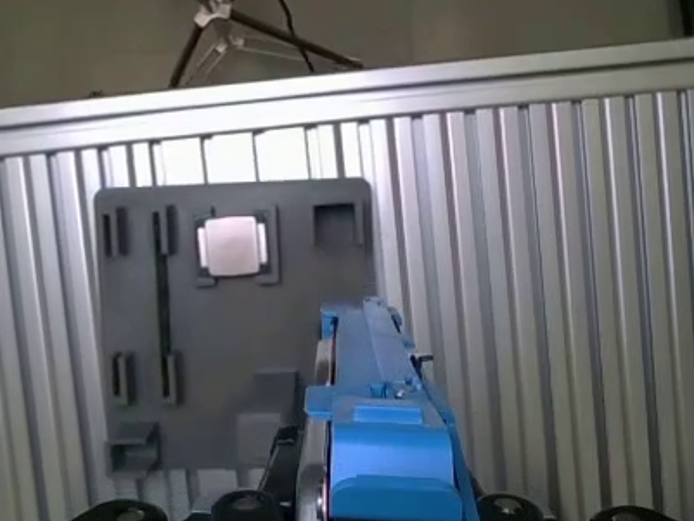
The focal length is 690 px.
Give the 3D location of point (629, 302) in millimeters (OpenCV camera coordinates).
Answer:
(211, 31, 527)

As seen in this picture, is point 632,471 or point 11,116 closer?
point 11,116

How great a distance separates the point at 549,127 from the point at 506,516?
1.482ft

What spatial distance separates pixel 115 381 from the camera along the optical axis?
1.589 feet

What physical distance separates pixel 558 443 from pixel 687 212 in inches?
7.91

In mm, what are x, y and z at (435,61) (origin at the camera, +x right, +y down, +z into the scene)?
(166, -379, 1310)

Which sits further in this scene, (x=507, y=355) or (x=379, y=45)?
(x=379, y=45)

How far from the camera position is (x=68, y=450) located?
51.1cm

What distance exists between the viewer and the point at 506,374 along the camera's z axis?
20.68 inches

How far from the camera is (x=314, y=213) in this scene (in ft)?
1.627

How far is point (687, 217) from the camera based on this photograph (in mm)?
529

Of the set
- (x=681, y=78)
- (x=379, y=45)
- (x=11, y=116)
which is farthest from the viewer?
(x=379, y=45)

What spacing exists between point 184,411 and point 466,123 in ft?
0.991

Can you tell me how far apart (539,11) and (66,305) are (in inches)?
43.65

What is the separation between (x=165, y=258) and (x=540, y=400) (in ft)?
0.987

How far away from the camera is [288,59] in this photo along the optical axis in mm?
1242

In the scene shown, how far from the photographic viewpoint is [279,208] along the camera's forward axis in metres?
0.503

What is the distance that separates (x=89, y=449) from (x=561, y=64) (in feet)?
1.506

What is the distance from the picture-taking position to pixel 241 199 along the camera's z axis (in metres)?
0.500

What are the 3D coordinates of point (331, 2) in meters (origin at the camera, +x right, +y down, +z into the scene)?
(-0.031, -0.488, 1.288)

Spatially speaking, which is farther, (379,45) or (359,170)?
(379,45)

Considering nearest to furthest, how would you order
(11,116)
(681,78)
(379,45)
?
(11,116)
(681,78)
(379,45)

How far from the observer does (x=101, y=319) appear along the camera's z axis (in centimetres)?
50.0
